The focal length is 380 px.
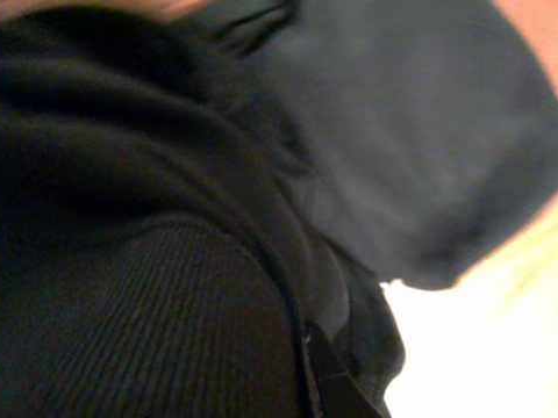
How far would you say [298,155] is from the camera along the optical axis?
0.204m

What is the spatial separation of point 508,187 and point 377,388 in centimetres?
13.6

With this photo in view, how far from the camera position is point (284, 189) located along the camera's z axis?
0.663ft

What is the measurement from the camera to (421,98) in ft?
0.686

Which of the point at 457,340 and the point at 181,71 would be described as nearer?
the point at 181,71

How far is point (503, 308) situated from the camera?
0.219m

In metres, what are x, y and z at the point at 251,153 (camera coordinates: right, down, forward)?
(-0.013, -0.028, 0.189)

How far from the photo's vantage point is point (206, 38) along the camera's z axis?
19.1cm

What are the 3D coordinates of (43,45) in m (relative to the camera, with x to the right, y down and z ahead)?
(-0.113, -0.078, 0.181)

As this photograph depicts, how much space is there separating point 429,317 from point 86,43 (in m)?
0.233

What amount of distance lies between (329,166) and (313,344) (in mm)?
138

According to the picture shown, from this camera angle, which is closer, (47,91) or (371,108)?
(47,91)

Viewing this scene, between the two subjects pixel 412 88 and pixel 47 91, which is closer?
pixel 47 91

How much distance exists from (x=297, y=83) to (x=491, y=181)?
124 mm

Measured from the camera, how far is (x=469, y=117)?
0.211 metres

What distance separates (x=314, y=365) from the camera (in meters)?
0.069

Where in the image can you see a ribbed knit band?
(142, 314)

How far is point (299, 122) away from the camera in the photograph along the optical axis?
202mm
